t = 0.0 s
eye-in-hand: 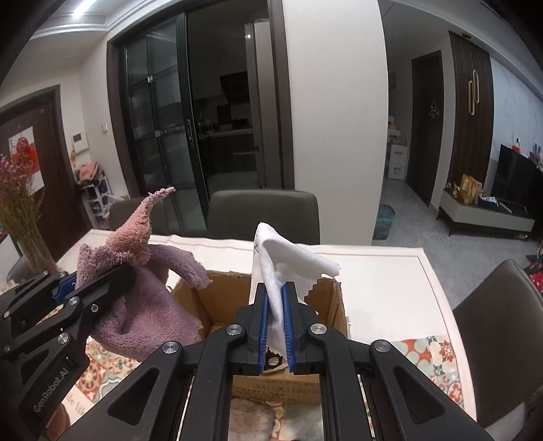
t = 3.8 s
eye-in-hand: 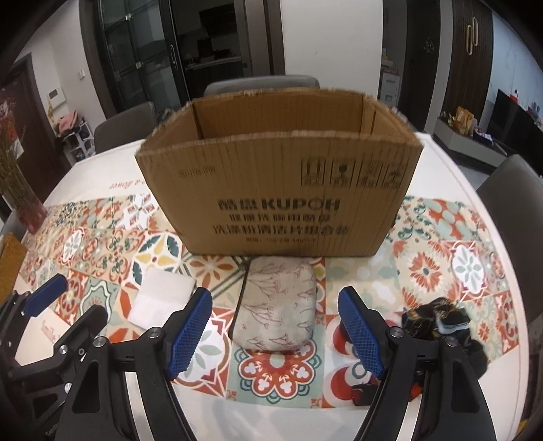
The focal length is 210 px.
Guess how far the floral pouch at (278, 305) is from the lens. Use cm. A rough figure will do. Close to 19 centimeters.
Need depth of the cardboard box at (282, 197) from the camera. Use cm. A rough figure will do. Roughly 16 centimeters.
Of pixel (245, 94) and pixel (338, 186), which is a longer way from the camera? Pixel (245, 94), by depth.
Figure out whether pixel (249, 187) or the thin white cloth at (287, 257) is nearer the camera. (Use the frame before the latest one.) The thin white cloth at (287, 257).
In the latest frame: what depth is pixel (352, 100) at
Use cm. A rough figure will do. 21 centimeters, roughly.
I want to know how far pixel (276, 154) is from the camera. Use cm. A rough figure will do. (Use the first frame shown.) About 139 centimeters from the camera.
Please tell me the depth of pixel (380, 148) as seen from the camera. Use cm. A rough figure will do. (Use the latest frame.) Looks like 12 centimeters.
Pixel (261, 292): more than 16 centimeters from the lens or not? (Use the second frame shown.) yep
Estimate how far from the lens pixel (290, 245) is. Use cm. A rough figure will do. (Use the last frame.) That's 22 centimeters.
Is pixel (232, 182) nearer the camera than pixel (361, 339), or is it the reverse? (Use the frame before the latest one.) Pixel (361, 339), by the look of it.
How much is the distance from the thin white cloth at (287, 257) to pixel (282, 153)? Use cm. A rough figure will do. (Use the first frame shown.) That's roughly 130 centimeters.
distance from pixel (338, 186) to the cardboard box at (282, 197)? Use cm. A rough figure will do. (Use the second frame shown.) approx 5 centimeters
